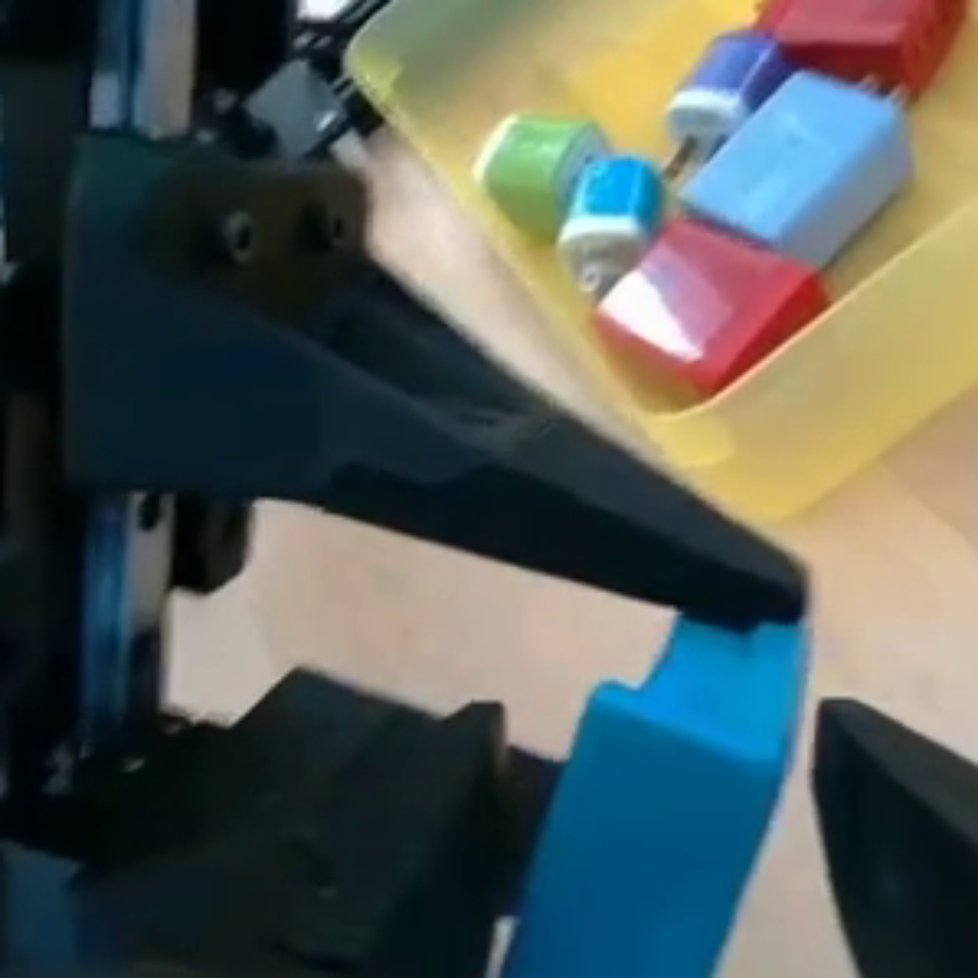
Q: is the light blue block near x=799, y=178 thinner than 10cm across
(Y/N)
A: Y.
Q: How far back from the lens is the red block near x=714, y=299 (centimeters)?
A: 30.1cm.
